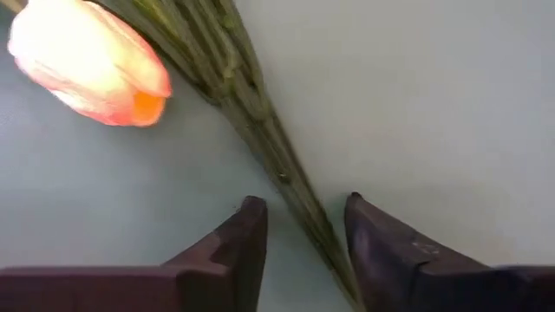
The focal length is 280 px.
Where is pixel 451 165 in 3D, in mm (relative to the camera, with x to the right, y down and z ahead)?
(71, 3, 115)

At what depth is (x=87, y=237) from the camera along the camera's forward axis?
0.344ft

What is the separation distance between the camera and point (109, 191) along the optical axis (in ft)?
0.347

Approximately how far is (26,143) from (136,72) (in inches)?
2.44

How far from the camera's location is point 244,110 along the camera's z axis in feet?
0.339

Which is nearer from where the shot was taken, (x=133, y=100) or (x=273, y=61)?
(x=133, y=100)

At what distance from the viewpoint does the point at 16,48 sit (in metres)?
0.082

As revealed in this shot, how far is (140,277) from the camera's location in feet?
0.113

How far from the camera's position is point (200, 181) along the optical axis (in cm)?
10.8

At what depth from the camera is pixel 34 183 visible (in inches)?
4.08

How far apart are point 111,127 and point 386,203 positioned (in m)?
0.111

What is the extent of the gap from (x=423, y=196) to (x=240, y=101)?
0.270 feet

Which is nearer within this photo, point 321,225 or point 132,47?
point 132,47

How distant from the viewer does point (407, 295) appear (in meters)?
0.062

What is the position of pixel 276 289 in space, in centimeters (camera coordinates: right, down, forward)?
(-0.1, 5.2, 11.0)

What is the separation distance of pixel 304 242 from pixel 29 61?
4.21 inches

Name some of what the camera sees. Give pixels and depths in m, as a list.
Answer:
- cream-yellow rosebud (87, 60): 0.076 m
